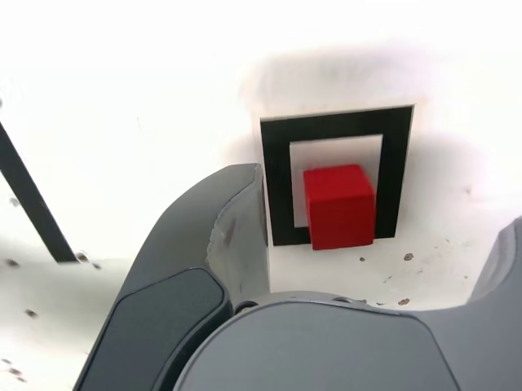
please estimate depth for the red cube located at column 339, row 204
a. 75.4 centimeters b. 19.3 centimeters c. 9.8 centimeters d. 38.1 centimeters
b
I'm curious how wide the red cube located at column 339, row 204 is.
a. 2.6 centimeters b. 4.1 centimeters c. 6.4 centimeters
b
